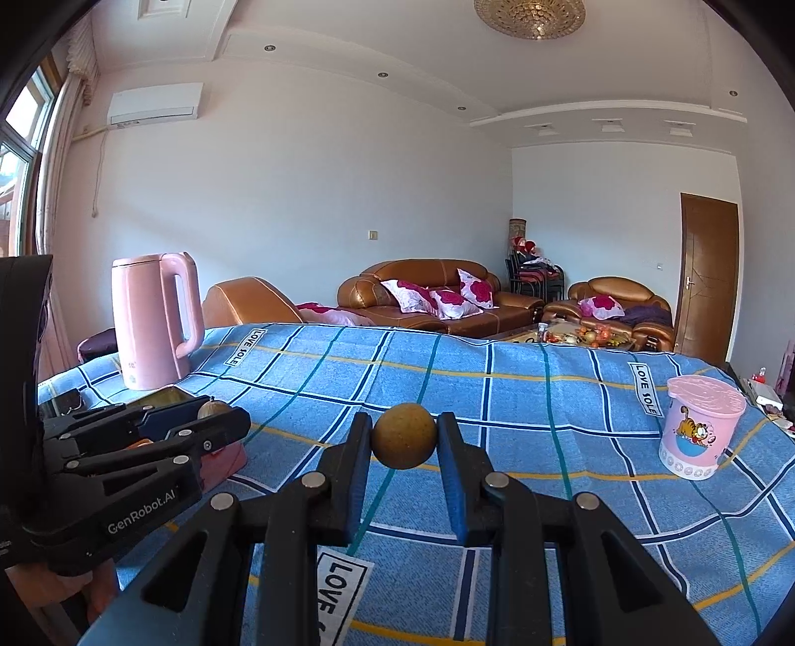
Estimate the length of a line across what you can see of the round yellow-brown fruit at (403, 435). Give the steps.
Real size ≈ 2.6 cm
Edges: (403, 403), (403, 469)
Apparent size = 469 - 403 = 66 px
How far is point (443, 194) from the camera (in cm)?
324.1
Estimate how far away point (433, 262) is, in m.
3.06
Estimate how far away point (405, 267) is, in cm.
284.9
